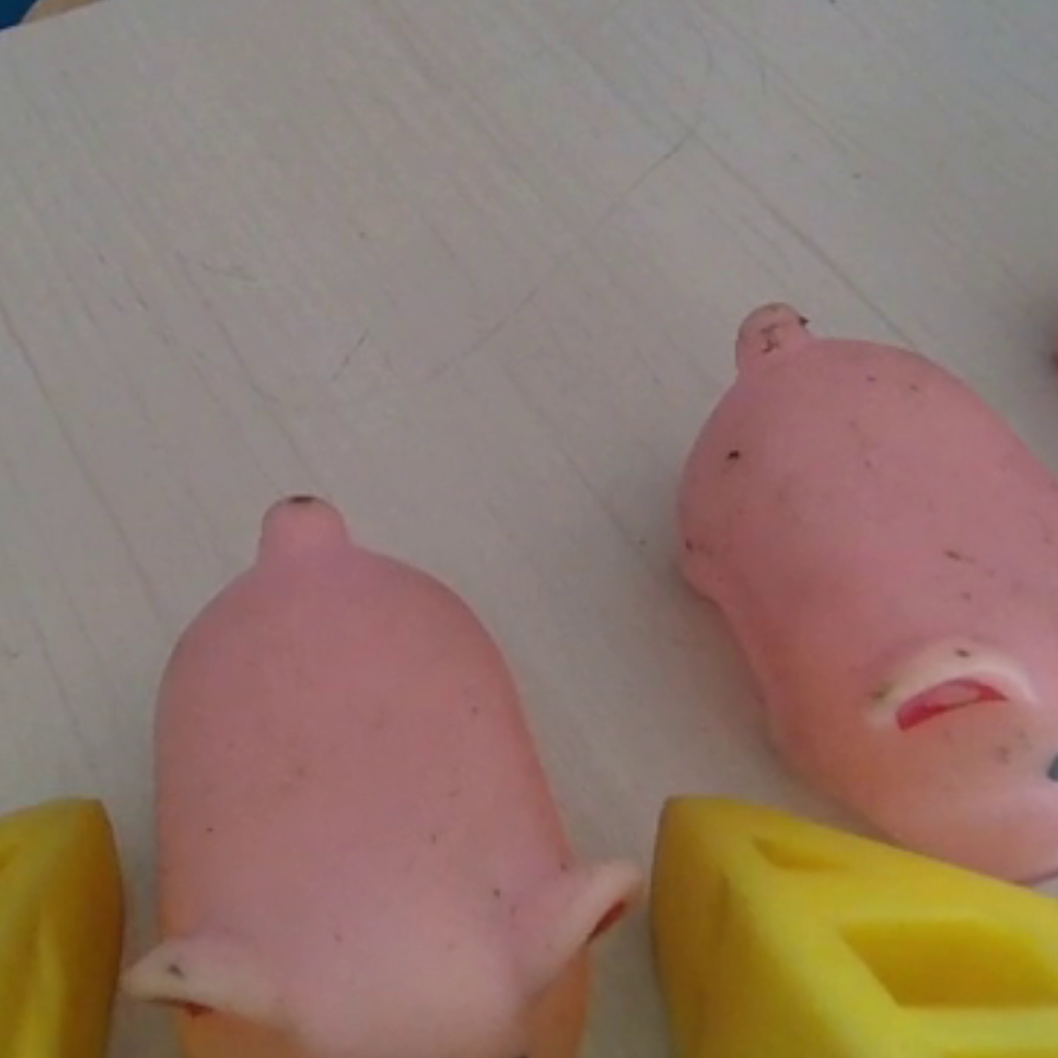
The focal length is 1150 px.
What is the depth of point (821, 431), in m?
0.095
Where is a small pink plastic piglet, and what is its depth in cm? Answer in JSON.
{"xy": [379, 914], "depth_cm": 7.2}
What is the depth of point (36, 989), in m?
0.074
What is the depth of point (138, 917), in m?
0.096
